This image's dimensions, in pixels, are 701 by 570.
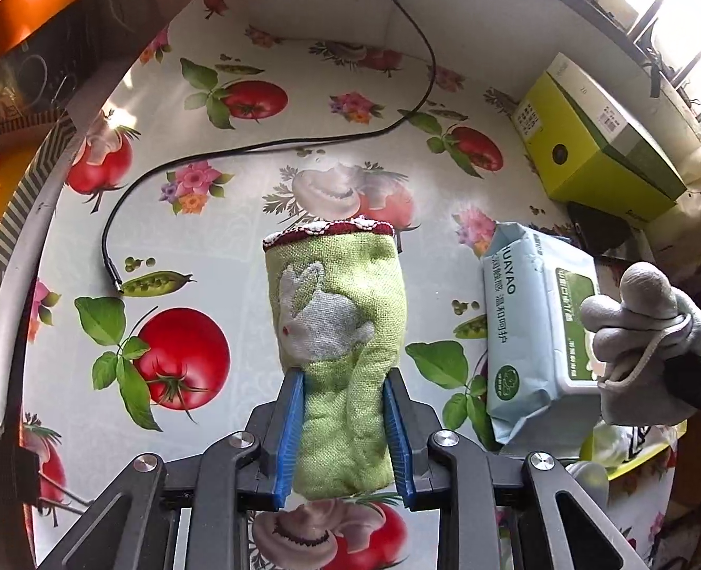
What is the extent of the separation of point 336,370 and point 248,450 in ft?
0.160

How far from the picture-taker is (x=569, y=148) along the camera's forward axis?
0.280 meters

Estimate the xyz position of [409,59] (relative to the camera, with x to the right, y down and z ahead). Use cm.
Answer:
(8.2, -30.6, 35.6)

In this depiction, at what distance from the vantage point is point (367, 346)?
0.383 feet

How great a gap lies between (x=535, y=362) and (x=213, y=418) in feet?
0.680

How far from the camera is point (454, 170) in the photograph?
0.298m

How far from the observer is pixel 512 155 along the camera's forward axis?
33.8 cm

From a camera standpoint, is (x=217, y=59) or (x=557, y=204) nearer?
(x=217, y=59)

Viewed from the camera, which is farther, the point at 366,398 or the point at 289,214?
the point at 289,214

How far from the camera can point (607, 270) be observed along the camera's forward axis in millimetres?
312

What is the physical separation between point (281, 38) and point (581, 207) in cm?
44.3

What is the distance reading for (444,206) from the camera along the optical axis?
27.5cm

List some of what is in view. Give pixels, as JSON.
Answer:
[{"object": "thin black cable", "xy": [258, 148]}]

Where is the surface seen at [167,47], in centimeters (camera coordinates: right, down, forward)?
(-17.7, -23.9, 21.7)

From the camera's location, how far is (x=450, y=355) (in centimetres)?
22.6

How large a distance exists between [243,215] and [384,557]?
26.9 cm

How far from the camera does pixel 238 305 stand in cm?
20.6

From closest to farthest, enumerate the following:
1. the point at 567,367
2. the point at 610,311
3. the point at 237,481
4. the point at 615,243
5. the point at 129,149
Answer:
the point at 237,481
the point at 610,311
the point at 567,367
the point at 129,149
the point at 615,243
